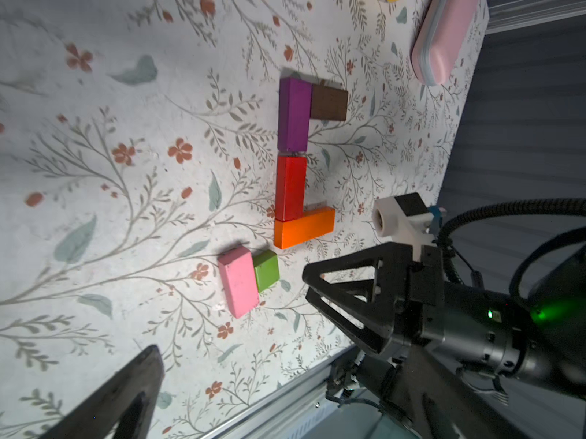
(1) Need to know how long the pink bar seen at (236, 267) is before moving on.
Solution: Approximately 6.0 cm
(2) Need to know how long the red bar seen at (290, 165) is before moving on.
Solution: Approximately 5.9 cm
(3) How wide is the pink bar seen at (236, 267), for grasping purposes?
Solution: Approximately 3.0 cm
